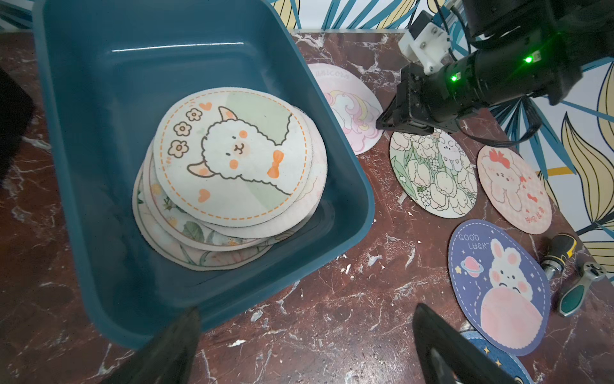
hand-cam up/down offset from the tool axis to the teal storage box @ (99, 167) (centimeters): 1.5 up
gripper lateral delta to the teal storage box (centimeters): 19.6 to the left
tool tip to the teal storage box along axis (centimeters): 12.9
